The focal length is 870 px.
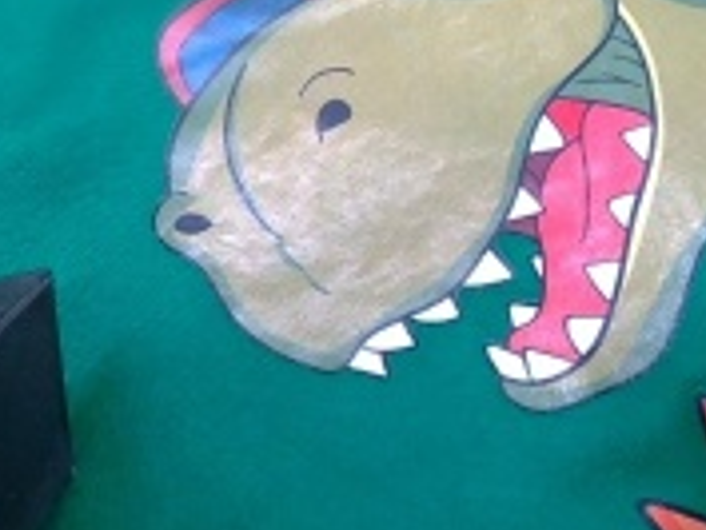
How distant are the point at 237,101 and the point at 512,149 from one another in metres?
0.039

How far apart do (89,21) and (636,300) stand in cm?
8.5

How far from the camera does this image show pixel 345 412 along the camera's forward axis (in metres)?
0.103

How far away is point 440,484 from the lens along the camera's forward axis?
0.325ft

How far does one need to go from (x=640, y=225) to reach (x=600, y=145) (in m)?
0.013

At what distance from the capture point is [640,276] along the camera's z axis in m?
0.113

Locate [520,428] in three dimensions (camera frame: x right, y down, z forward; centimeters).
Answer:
(2.0, 1.9, 10.3)

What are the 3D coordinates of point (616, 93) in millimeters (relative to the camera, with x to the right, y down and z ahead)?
(38, -25, 127)

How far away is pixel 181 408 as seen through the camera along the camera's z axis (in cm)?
10.2

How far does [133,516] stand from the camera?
9.5 cm

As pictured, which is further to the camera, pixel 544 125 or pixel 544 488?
pixel 544 125

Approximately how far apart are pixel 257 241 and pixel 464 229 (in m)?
0.027

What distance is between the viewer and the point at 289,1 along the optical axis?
0.129 meters

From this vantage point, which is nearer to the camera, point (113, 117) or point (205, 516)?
point (205, 516)

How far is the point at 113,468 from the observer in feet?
0.320

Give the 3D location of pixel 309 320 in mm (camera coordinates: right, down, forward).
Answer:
(-6, 7, 108)

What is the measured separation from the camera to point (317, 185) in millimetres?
117

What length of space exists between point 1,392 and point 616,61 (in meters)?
0.097

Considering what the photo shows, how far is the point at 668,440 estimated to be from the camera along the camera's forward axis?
0.103 meters

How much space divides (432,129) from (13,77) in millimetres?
59

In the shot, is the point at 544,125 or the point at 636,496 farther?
the point at 544,125
